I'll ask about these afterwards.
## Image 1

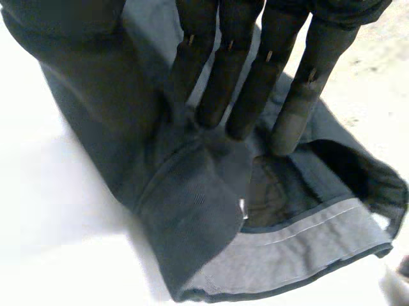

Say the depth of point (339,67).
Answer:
The depth is 23.4 inches.
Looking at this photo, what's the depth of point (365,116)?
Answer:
I'd say 22.8 inches.
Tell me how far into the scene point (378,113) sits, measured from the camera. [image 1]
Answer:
22.1 inches, roughly.
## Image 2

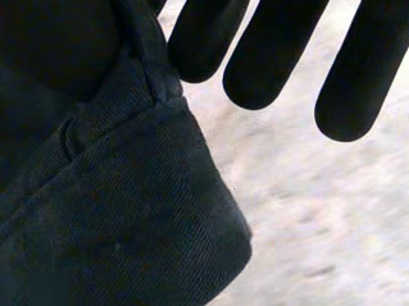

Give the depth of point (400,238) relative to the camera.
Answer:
I'd estimate 18.1 inches.
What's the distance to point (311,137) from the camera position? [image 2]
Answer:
I'd estimate 20.3 inches.
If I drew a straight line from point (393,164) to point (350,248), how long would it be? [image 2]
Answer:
3.8 inches or so.
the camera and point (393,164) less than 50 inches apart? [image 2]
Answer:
yep
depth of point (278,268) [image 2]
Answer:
Depth: 18.0 inches.
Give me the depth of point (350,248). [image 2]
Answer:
About 18.1 inches.
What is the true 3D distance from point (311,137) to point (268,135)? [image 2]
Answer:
Approximately 1.7 inches.
